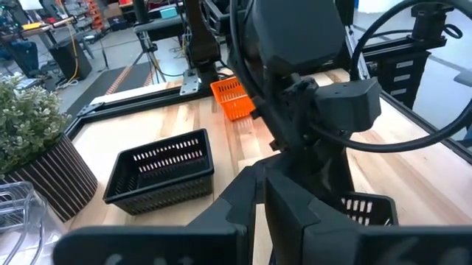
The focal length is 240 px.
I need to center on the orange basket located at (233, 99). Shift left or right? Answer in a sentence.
I'm going with left.
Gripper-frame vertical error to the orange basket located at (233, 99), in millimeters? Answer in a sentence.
It's 47 mm down in the gripper's frame.
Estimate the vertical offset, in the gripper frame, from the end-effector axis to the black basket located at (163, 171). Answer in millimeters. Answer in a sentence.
Move the gripper 158 mm down.
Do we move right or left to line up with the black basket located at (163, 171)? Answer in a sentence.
I'm going with left.
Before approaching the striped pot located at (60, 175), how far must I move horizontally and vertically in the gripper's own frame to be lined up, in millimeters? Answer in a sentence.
Move the gripper 281 mm left and 124 mm down.
